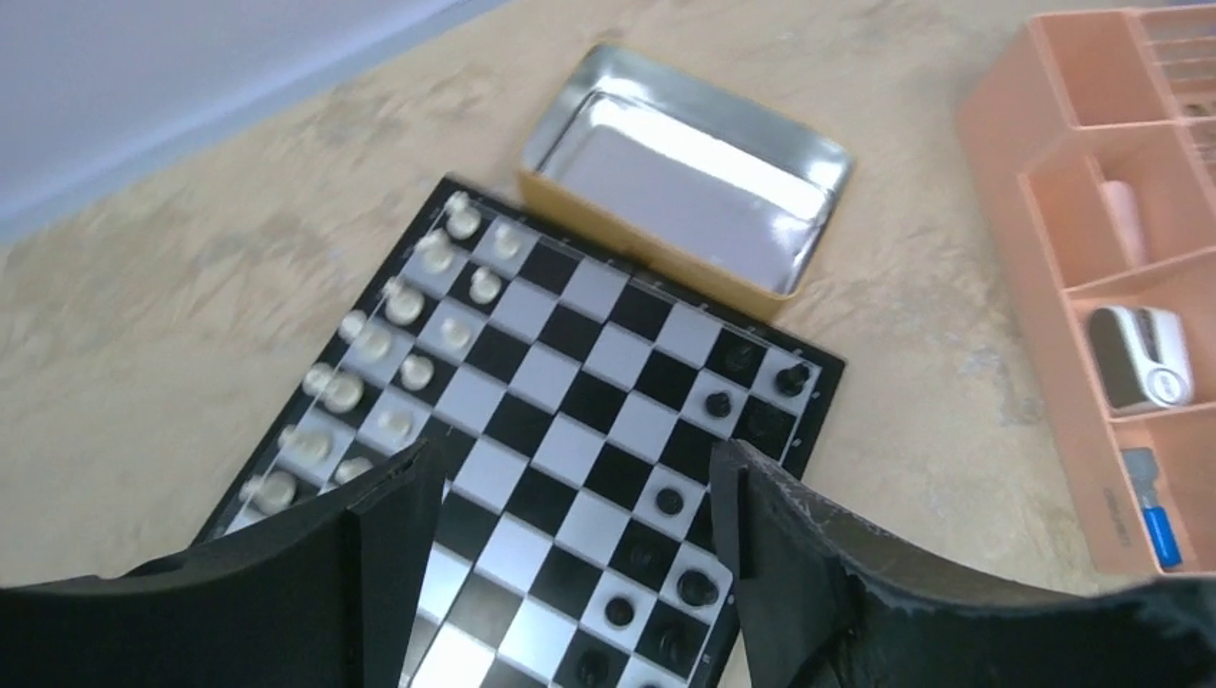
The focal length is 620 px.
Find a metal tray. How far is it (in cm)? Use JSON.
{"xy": [668, 151], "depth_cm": 43.1}
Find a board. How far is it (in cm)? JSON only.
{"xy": [575, 584], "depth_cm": 32.9}
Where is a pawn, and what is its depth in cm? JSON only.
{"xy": [369, 337], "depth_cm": 35.8}
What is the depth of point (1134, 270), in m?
0.348
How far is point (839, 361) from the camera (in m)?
0.373
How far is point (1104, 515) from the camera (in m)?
0.346
